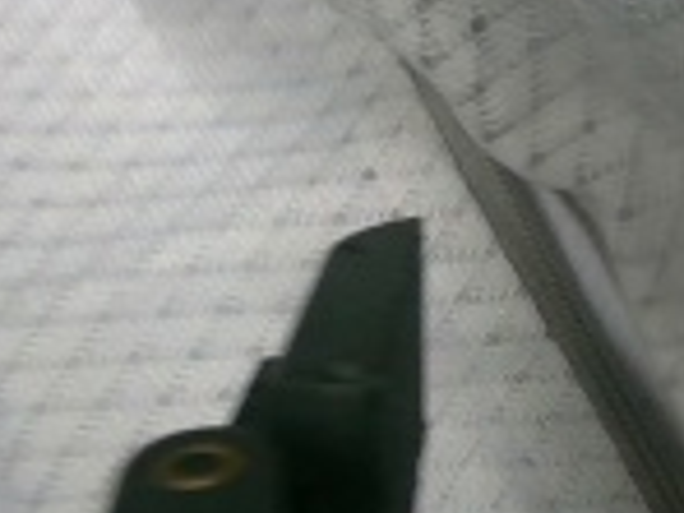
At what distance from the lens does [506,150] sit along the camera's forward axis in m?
0.13

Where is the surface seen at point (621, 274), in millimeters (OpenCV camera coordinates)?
(36, 2, 126)

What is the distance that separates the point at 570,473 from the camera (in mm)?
140

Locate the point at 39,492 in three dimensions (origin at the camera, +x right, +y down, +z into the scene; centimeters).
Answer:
(-4.2, 3.3, 14.9)

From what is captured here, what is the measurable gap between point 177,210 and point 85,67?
0.090 feet

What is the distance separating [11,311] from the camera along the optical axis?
153mm

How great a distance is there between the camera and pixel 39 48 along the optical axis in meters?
0.16

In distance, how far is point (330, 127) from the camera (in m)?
0.15

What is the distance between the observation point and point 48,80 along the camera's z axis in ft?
0.53

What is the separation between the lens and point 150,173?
0.517ft

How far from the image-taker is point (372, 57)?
15.5 centimetres

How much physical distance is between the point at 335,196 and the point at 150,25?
42 millimetres

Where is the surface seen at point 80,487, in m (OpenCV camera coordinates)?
(-0.036, 0.032, 0.148)

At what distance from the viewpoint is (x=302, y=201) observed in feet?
0.49

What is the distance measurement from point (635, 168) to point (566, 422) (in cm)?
3.6
